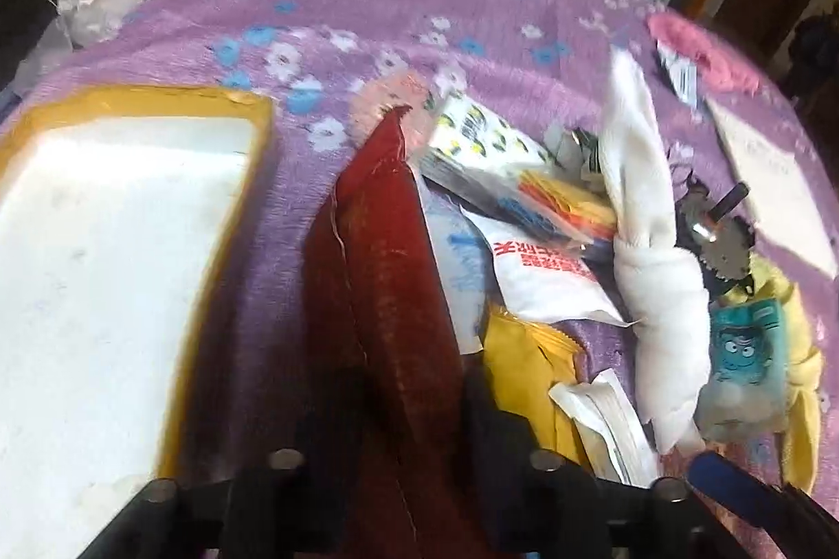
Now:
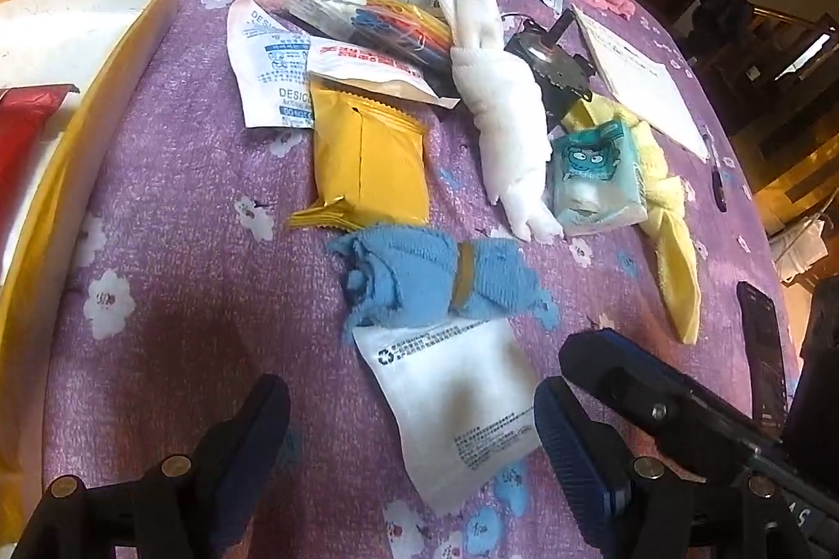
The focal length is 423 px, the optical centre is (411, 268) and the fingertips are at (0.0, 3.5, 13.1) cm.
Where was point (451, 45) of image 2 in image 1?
[615, 234]
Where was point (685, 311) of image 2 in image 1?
[801, 488]
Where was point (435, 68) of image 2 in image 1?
[594, 258]
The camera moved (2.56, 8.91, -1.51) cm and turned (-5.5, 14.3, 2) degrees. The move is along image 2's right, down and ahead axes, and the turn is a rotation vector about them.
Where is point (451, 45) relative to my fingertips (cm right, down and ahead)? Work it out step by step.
Same point in image 1: (615, 234)
Lens distortion: too large to triangulate
Depth by eye ≈ 21.5 cm
Right of the camera ≈ 2.2 cm
Down from the camera ≈ -12.7 cm
Offset = (right, down, depth) - fingertips = (2.2, -12.7, 21.5) - (0.0, 3.5, 13.1) = (2.2, -16.2, 8.4) cm
Between the fingers? no
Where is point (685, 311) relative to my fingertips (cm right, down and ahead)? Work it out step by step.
Same point in image 1: (801, 488)
Lens distortion: too large to triangulate
Depth by eye ≈ 24.1 cm
Right of the camera ≈ 18.5 cm
Down from the camera ≈ 2.9 cm
Offset = (right, down, depth) - fingertips = (18.5, 2.9, 24.1) - (0.0, 3.5, 13.1) = (18.5, -0.6, 11.0) cm
Between the fingers? no
